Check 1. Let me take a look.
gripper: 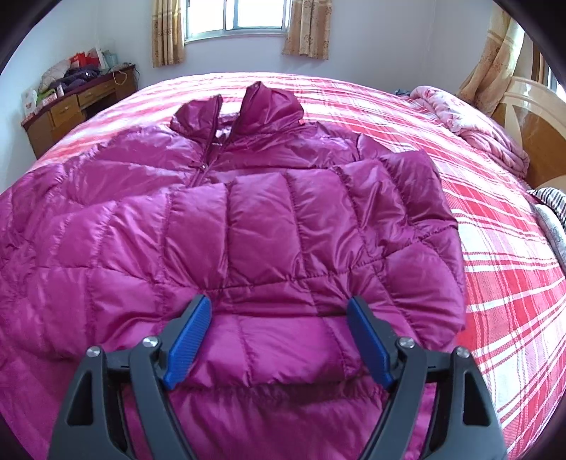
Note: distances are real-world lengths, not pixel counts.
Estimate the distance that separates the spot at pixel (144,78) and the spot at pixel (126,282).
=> approx. 246.9 cm
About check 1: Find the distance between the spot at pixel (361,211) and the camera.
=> approx. 13.9 cm
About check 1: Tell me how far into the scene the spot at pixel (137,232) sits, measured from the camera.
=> approx. 11.8 cm
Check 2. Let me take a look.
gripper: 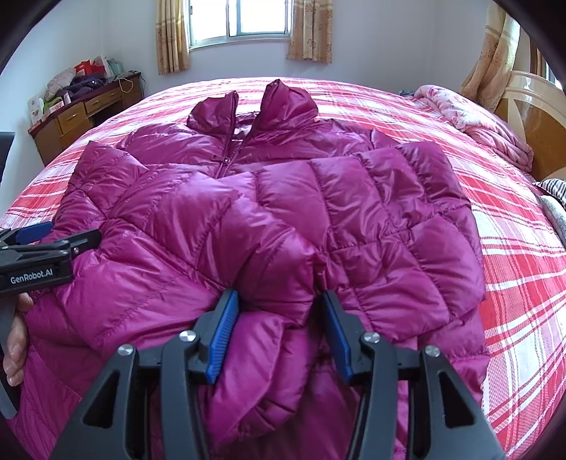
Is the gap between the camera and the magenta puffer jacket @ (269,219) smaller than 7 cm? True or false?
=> false
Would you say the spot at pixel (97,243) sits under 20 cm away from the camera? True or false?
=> true
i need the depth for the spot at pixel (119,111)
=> approx. 138.9 cm
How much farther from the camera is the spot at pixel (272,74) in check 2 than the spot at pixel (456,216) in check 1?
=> 129.0 cm
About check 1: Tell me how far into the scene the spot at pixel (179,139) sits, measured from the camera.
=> approx. 21.6 cm
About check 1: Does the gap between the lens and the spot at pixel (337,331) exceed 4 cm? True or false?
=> true
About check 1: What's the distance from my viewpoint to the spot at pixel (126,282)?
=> approx. 9.7 cm
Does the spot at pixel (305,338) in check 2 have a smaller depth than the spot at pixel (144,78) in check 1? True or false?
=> true
